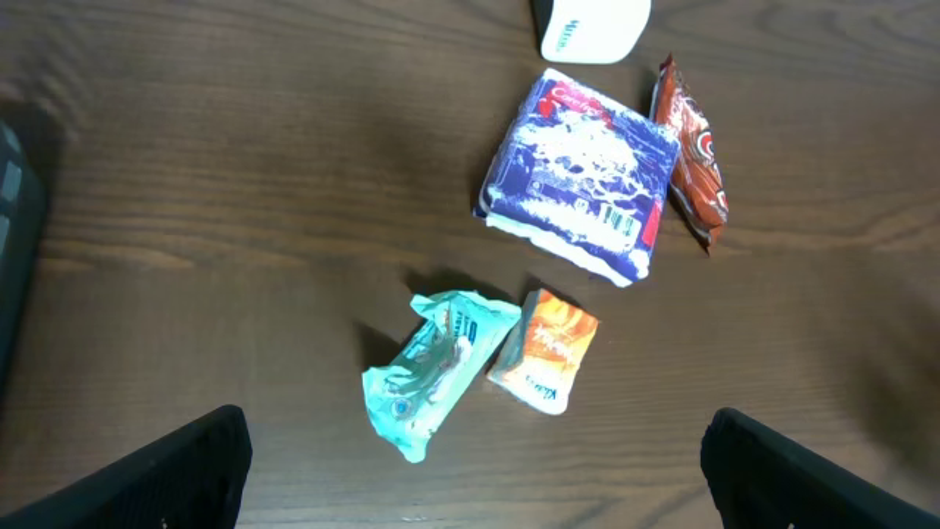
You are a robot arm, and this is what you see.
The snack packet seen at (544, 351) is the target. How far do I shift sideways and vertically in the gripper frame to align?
Right by 4.7 cm / down by 12.3 cm.
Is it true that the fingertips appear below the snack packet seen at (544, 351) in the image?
Yes.
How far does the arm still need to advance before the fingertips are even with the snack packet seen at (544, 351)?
19.4 cm.
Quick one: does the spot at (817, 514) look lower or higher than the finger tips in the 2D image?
Lower.
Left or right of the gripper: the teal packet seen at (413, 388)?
Left.
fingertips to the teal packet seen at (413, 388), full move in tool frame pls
Left by 3.7 cm / down by 12.7 cm / forward by 16.1 cm.
